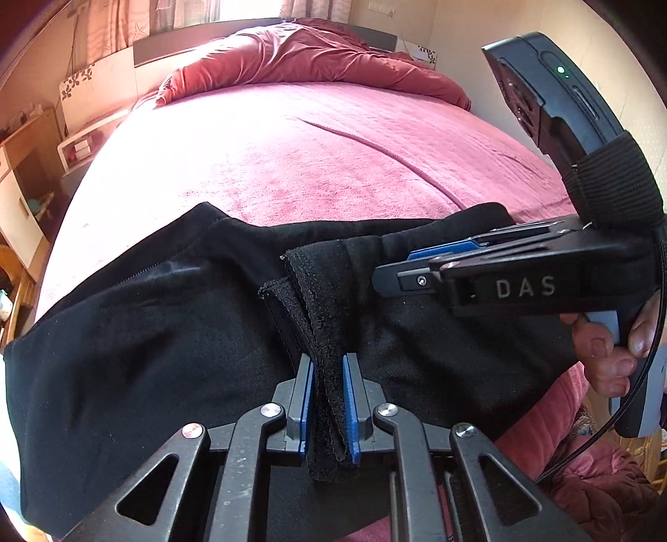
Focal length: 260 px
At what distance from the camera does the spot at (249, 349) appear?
~6.4in.
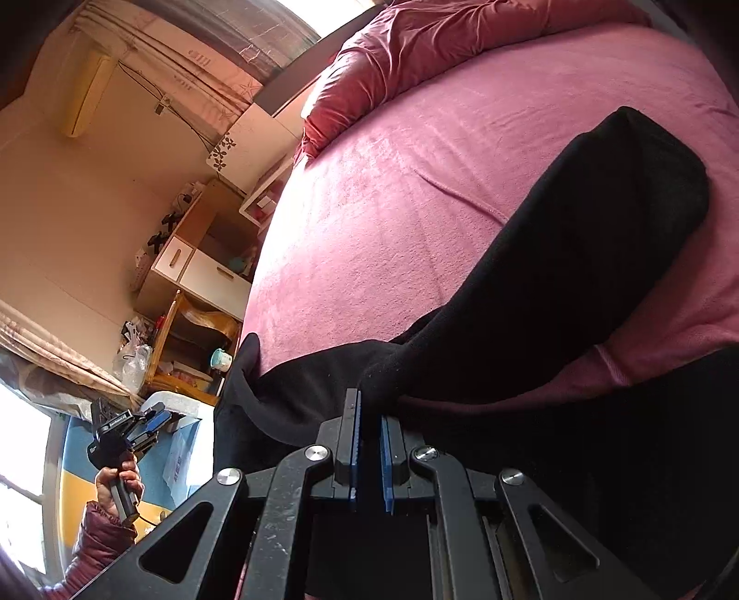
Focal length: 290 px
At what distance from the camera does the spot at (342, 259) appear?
~16.0in.
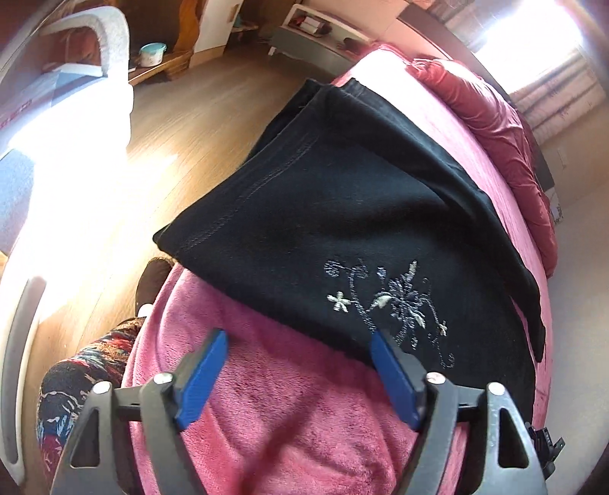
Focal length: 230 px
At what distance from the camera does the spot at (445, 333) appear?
~6.7in.
